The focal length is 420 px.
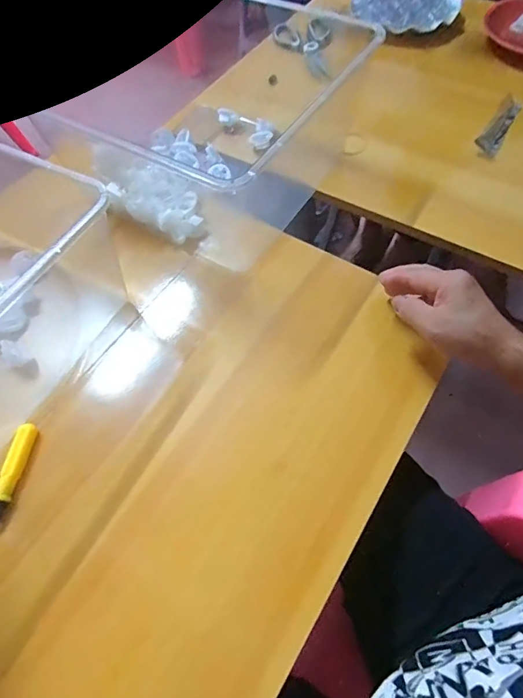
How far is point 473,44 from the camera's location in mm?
696

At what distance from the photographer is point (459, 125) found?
2.007 feet

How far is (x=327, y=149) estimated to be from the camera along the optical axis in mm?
586

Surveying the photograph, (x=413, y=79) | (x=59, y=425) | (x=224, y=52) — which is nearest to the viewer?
(x=59, y=425)

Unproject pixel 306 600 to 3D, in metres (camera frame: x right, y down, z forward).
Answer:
(0.035, 0.197, 0.327)

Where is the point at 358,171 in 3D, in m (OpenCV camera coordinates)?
(0.134, -0.245, 0.574)

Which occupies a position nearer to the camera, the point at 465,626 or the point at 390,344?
the point at 465,626

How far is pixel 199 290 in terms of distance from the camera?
477 millimetres

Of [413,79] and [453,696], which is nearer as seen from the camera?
[453,696]

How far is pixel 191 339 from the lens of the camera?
0.453 m

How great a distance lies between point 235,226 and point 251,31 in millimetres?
1394

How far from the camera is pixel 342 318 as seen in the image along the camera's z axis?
0.451 metres

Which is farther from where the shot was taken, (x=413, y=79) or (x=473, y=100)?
(x=413, y=79)

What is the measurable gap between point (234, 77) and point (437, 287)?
545mm

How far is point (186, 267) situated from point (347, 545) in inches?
13.16

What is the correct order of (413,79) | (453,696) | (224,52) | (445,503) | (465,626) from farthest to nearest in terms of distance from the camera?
(224,52) → (413,79) → (445,503) → (465,626) → (453,696)

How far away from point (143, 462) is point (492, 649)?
29.9 centimetres

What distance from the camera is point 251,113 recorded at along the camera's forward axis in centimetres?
63.0

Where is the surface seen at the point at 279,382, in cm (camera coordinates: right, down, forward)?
(1.8, 3.3, 41.2)

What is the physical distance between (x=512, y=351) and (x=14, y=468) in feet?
1.409

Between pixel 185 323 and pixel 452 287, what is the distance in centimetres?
26.8

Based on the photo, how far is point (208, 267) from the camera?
1.607 ft

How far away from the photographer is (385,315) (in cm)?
44.1
